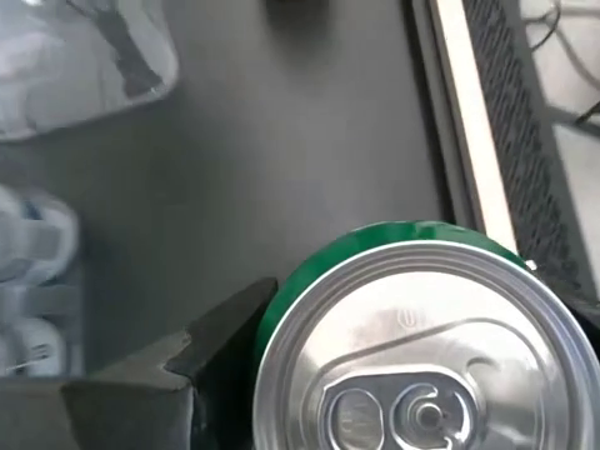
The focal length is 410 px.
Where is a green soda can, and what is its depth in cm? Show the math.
Position in the image: (428, 350)
Edge pixels: (269, 335), (585, 335)
Apparent span = 585 - 269 = 316 px
Real span: about 5.3 cm
Distance from the camera = focal length * real span / apparent span = 410 * 5.3 / 316 = 6.9 cm
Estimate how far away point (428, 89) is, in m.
0.31
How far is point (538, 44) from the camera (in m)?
1.27
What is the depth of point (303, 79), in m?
0.30
